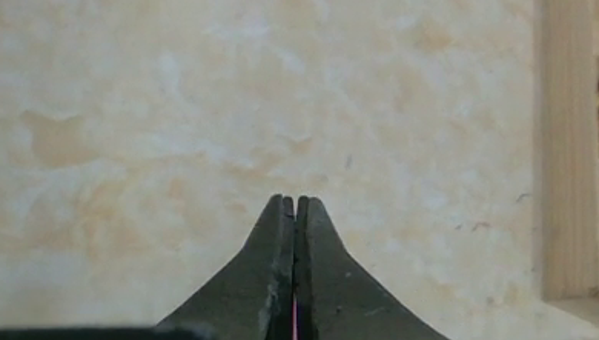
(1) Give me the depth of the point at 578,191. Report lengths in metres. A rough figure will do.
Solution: Depth: 0.54 m.
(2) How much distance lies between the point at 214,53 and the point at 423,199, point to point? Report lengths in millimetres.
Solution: 184 mm or so.
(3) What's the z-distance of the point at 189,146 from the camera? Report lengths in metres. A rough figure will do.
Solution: I'd estimate 0.37 m.
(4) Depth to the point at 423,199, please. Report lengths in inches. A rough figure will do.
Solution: I'd estimate 19 in.
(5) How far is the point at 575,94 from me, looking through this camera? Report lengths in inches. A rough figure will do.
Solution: About 23 in from the camera.
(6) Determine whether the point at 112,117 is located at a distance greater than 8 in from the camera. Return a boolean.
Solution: true
